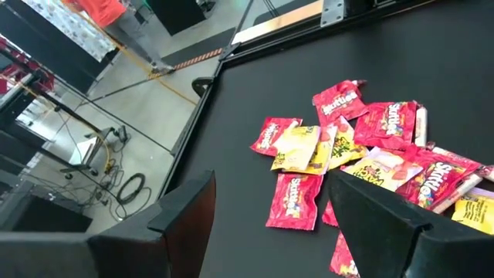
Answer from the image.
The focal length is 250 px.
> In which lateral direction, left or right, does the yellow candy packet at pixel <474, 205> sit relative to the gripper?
Right, I think.
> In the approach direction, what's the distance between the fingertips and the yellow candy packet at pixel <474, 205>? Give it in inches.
Around 4.4 in forward.
